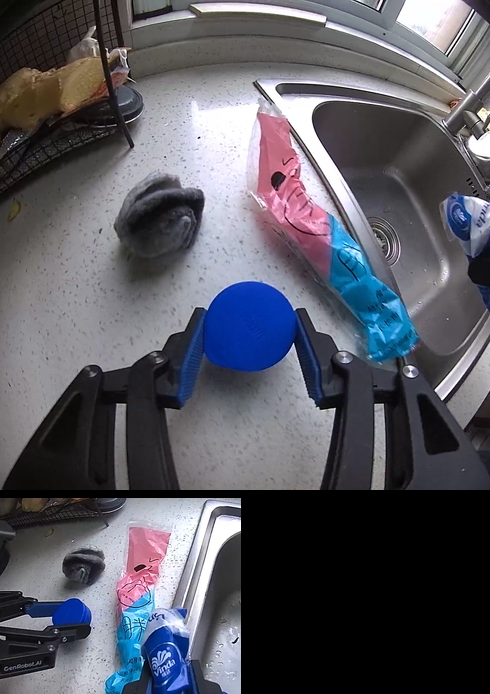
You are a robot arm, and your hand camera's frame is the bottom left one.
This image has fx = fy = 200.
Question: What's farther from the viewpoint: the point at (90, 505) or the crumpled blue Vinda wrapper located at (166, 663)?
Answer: point at (90, 505)

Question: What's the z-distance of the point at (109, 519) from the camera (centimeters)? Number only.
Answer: 32.0

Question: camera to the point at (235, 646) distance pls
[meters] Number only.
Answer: 0.313

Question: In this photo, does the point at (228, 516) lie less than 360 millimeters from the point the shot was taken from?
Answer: yep

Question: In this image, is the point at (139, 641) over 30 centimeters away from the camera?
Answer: nope

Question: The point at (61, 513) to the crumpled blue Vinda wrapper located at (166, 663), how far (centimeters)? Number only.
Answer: 33.9

